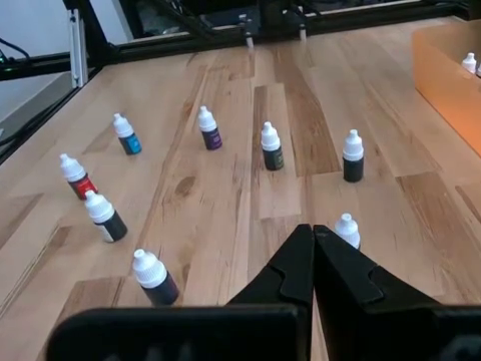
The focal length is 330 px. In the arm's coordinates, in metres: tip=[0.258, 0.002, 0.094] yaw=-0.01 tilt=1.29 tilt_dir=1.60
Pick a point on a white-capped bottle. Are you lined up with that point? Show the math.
White-capped bottle: at (103, 215)
Going straight down, the gripper lands: below the picture
Offset right in the picture ≈ -0.163 m
Offset up in the picture ≈ 0.114 m
Picture right, in the arm's axes = (cos(yaw), sin(yaw)) = (cos(-0.01), sin(-0.01)) = (1.000, -0.010)
Picture up, in the arm's axes = (-sin(yaw), cos(yaw)) = (0.010, 1.000)
Move = offset right · picture right + offset up · picture up = -0.163 · (1.000, -0.010) + 0.114 · (0.010, 1.000) = (-0.162, 0.116) m
Goal = tip + move = (0.258, 0.002) + (-0.162, 0.116) = (0.096, 0.118) m
Distance to move = √((-0.162)² + 0.116²) = 0.199 m
Lined up (within 0.02 m)? 0.199 ≥ 0.02, so no
